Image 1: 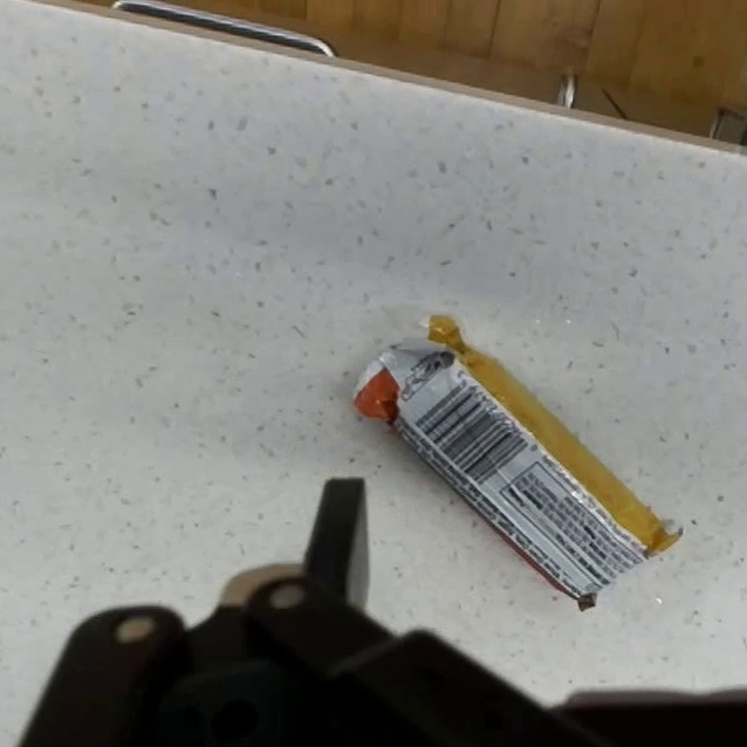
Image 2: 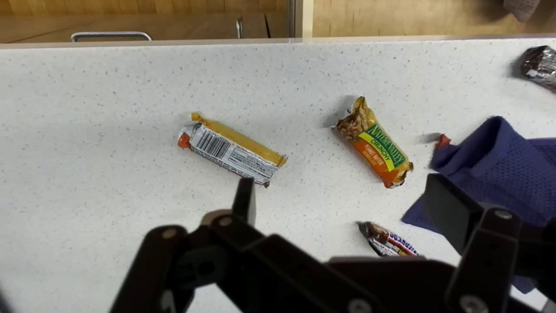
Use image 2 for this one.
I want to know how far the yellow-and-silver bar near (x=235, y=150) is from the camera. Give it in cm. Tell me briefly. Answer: Estimated at 35.4 cm.
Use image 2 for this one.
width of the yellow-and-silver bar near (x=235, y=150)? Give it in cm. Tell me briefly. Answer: About 4.3 cm, judging by the image.
